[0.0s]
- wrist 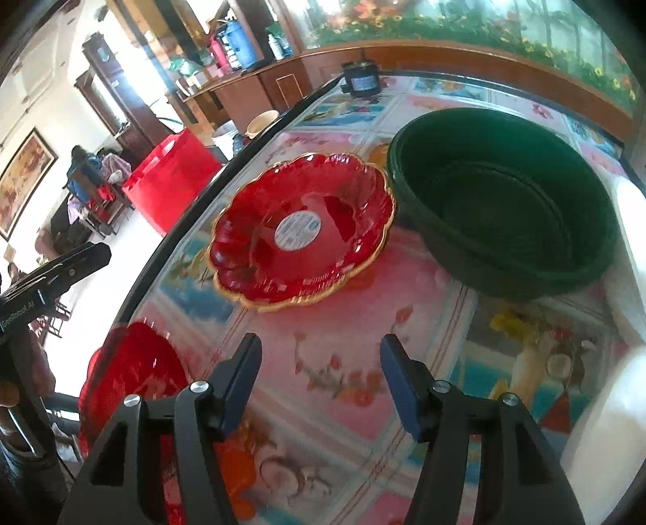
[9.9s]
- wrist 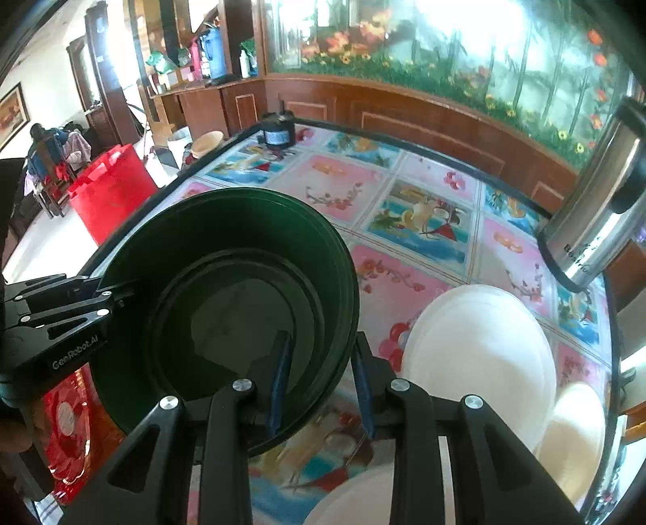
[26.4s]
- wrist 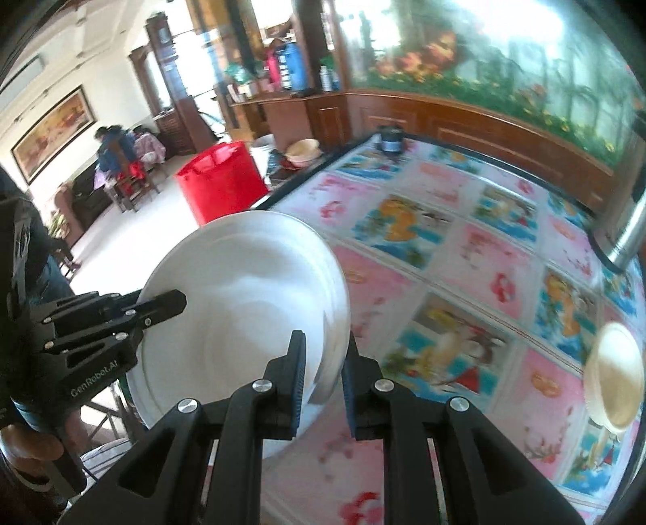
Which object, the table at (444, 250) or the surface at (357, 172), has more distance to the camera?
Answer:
the surface at (357, 172)
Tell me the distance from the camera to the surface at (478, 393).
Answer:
7.5 in
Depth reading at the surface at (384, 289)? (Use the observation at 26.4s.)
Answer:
11.4 in
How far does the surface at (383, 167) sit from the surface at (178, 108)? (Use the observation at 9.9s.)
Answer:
78.0 in
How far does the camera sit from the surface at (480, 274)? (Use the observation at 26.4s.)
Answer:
10.7 in
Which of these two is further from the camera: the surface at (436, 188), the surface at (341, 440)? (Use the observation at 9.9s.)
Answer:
the surface at (436, 188)
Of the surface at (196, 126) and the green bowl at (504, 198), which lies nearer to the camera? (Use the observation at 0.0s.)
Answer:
the green bowl at (504, 198)
